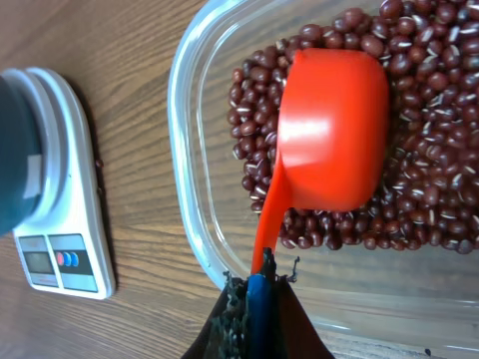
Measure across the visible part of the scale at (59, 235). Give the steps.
Physical span ≈ 21.4 cm
Edge pixels: (31, 68), (70, 294)
Span in pixels = √((70 − 31)² + (294 − 68)²) = 229 px
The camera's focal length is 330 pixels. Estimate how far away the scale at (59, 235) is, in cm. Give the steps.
Depth = focal length × physical span / span in pixels = 330 × 21.4 / 229 = 30.8 cm
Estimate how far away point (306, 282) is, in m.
0.19
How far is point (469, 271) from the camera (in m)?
0.14
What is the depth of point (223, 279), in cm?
12.1
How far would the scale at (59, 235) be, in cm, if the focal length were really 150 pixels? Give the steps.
Depth = focal length × physical span / span in pixels = 150 × 21.4 / 229 = 14.0 cm
